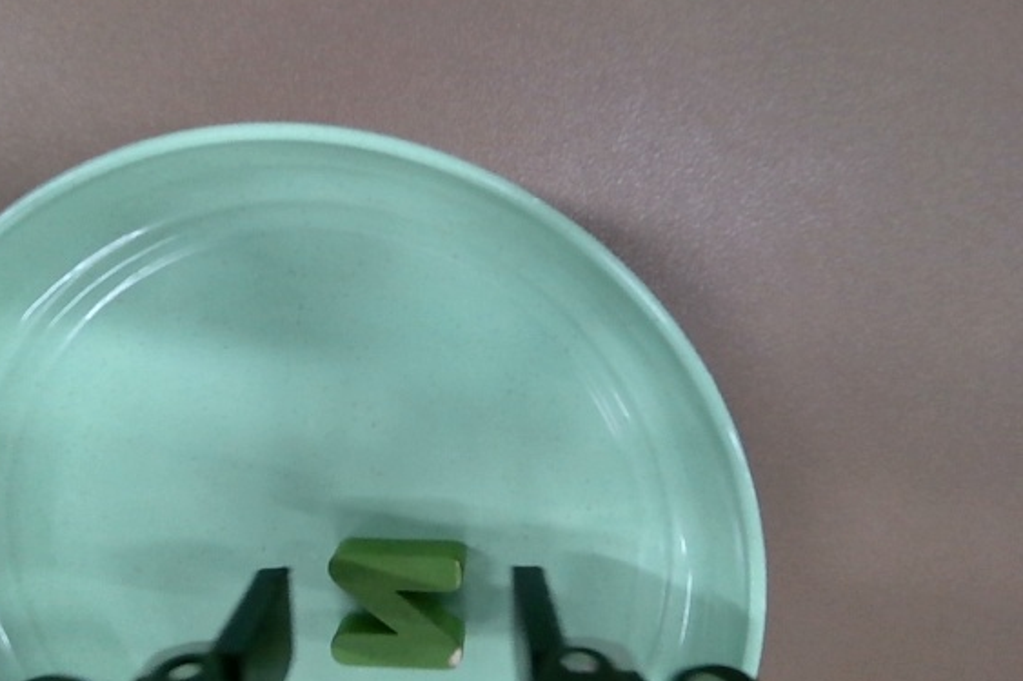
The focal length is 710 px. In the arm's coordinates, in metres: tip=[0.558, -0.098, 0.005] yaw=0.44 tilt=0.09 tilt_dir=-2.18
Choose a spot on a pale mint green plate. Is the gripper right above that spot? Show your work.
Pale mint green plate: at (242, 347)
Going straight down, the gripper lands at: (399, 601)
Error right in the image: about -0.035 m
Error up in the image: about 0.060 m
Image right, in the arm's axes = (cos(yaw), sin(yaw)) = (cos(0.44), sin(0.44)) = (0.905, 0.426)
Image up, in the arm's axes = (-sin(yaw), cos(yaw)) = (-0.426, 0.905)
Move = error right * image right + error up * image up = -0.035 * (0.905, 0.426) + 0.060 * (-0.426, 0.905) = (-0.057, 0.039) m
New position = tip + move = (0.558, -0.098) + (-0.057, 0.039) = (0.501, -0.059) m
Distance to move = sqrt((-0.057)^2 + 0.039^2) = 0.069 m
Lined up (within 0.02 m)? 0.069 >= 0.02, so no
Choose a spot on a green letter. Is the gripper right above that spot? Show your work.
Green letter: at (391, 578)
Going straight down, the gripper lands at: (399, 601)
Error right in the image: about -0.001 m
Error up in the image: about 0.007 m
Image right, in the arm's axes = (cos(yaw), sin(yaw)) = (cos(0.44), sin(0.44)) = (0.905, 0.426)
Image up, in the arm's axes = (-sin(yaw), cos(yaw)) = (-0.426, 0.905)
Move = error right * image right + error up * image up = -0.001 * (0.905, 0.426) + 0.007 * (-0.426, 0.905) = (-0.004, 0.006) m
New position = tip + move = (0.558, -0.098) + (-0.004, 0.006) = (0.554, -0.092) m
Distance to move = sqrt((-0.004)^2 + 0.006^2) = 0.007 m
Lined up (within 0.02 m)? 0.007 < 0.02, so yes
